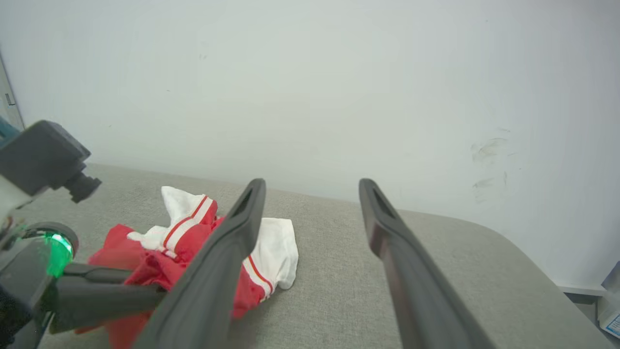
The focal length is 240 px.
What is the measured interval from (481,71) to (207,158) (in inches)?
28.62

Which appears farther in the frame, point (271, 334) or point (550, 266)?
point (550, 266)

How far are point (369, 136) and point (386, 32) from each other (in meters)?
0.236

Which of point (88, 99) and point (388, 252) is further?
point (88, 99)

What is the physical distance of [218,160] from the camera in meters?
0.674

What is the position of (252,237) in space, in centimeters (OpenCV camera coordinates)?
(-2.1, 2.4, 8.7)

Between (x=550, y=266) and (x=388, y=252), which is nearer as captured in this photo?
(x=388, y=252)

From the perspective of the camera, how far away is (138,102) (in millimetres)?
634

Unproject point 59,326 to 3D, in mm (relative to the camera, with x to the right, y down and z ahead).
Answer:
(-134, 84, 117)

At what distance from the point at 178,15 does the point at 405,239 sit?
2.301 ft

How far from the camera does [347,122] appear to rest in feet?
1.964

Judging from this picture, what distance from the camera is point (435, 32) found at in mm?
506

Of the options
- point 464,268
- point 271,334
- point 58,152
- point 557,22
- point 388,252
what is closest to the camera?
point 388,252

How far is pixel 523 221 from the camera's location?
655 millimetres

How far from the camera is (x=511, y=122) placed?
0.560 metres

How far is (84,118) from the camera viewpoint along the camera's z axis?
67.0 cm

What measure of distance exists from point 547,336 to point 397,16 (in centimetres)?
59.0

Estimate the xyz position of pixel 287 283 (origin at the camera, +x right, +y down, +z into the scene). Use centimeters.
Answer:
(-2.4, 12.5, 26.4)

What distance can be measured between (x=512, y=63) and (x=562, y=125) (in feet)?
0.703

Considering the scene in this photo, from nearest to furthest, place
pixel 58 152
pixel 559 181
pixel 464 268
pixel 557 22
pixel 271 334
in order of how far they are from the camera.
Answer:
pixel 58 152 → pixel 271 334 → pixel 464 268 → pixel 557 22 → pixel 559 181

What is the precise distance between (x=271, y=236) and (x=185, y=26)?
0.551 m

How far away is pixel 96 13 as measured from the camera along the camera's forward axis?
0.557 meters

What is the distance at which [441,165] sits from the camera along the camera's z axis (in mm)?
616
